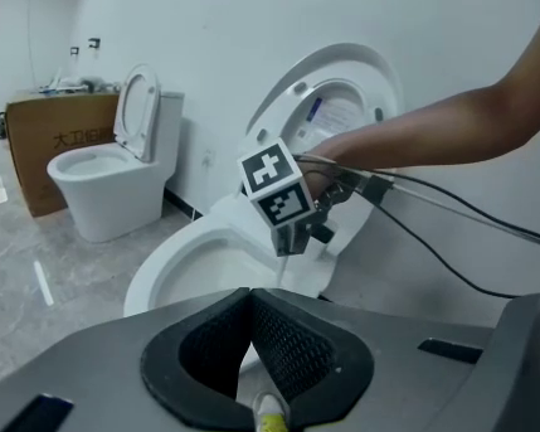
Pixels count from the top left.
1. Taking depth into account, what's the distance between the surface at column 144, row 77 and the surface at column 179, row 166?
~52.7cm
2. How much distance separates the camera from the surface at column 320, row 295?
~89.1cm
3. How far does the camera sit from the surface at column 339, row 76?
~45.7cm
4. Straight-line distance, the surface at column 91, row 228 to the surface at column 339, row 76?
~116.9cm
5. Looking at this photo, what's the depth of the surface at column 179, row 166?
~101.4cm
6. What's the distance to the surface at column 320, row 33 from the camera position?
~47.3cm
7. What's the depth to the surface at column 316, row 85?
~47.2cm
